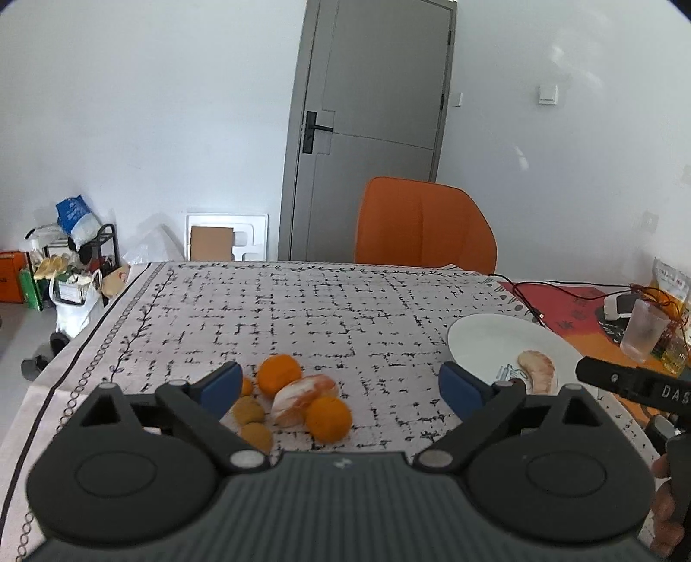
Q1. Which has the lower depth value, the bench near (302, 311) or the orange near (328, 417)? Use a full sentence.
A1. Measured from the camera, the closer of the bench near (302, 311) and the orange near (328, 417) is the orange.

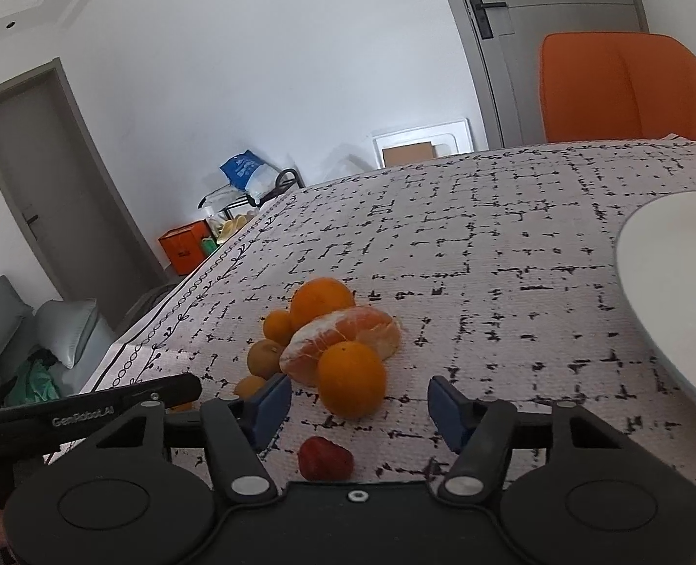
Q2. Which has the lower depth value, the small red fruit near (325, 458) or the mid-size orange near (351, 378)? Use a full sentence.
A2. Measured from the camera, the closer of the small red fruit near (325, 458) and the mid-size orange near (351, 378) is the small red fruit.

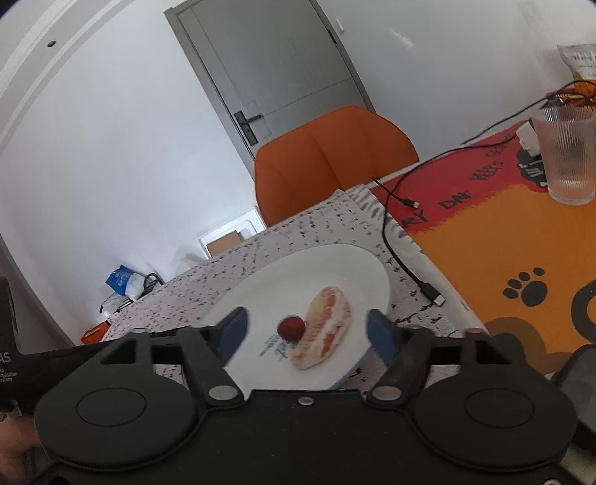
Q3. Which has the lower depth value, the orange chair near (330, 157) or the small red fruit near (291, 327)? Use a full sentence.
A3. Measured from the camera, the closer of the orange chair near (330, 157) and the small red fruit near (291, 327) is the small red fruit.

